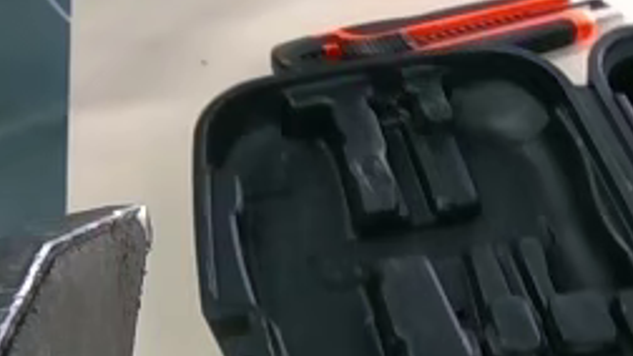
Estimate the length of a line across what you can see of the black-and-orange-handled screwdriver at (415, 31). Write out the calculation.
Actual size ≈ 13.6 cm
Endpoints: (288, 41), (618, 16)
Size in the image = √((618 - 288)² + (41 - 16)²) = 331 px
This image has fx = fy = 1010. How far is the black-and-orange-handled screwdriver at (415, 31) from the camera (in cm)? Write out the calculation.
Depth = focal length · actual size / size in the image = 1010 · 13.6 / 331 = 41.5 cm
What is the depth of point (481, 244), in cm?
31.6
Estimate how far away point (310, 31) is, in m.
0.417
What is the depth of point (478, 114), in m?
0.352
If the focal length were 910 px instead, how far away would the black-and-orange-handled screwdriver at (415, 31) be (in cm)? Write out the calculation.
Depth = focal length · actual size / size in the image = 910 · 13.6 / 331 = 37.4 cm
